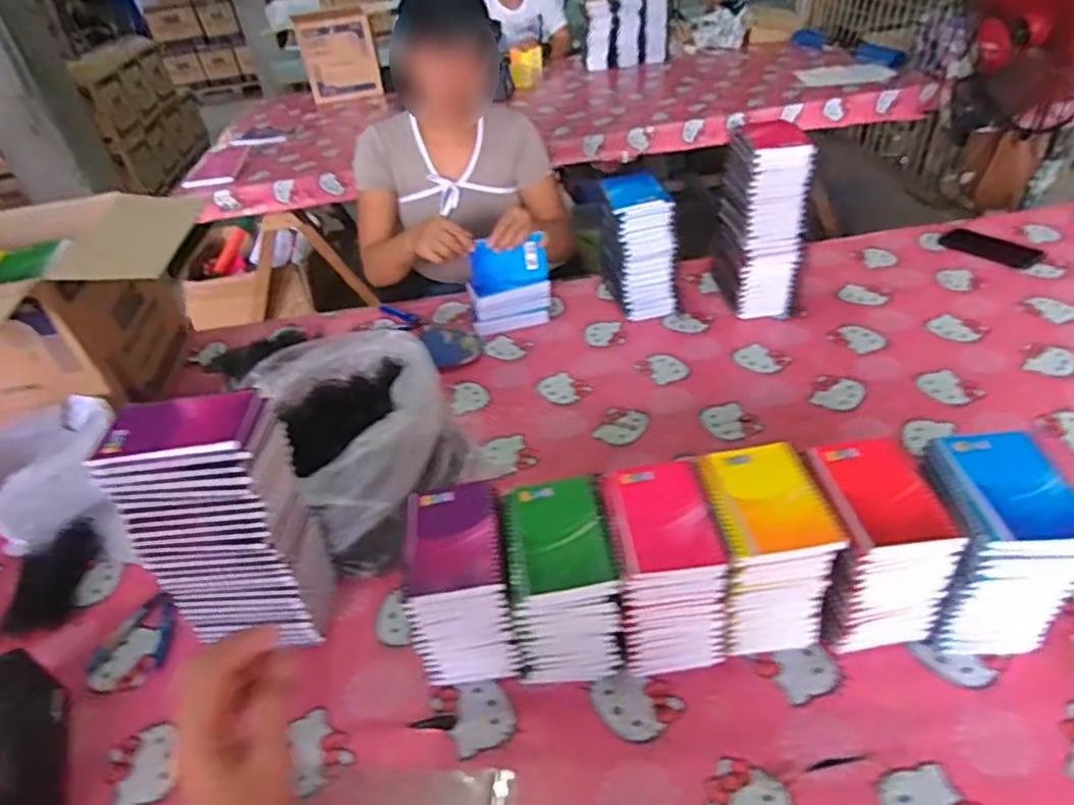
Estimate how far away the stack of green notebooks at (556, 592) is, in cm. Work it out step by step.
Edge pixels: (549, 482), (579, 681)
True size ≈ 20.0 cm
Size in pixels = √((579 - 549)² + (681 - 482)²) = 201 px
Focal length ≈ 660 px
Depth = focal length · true size / size in pixels = 660 · 20.0 / 201 = 65.7 cm
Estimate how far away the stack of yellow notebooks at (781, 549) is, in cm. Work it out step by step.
Edge pixels: (762, 445), (796, 649)
True size ≈ 20.8 cm
Size in pixels = √((796 - 762)² + (649 - 445)²) = 207 px
Depth = focal length · true size / size in pixels = 660 · 20.8 / 207 = 66.3 cm
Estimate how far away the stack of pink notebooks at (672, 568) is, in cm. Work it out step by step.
Edge pixels: (655, 464), (685, 670)
True size ≈ 20.7 cm
Size in pixels = √((685 - 655)² + (670 - 464)²) = 208 px
Depth = focal length · true size / size in pixels = 660 · 20.7 / 208 = 65.7 cm
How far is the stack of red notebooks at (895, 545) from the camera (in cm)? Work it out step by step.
Edge pixels: (883, 437), (883, 646)
True size ≈ 20.8 cm
Size in pixels = 646 - 437 = 209 px
Depth = focal length · true size / size in pixels = 660 · 20.8 / 209 = 65.7 cm
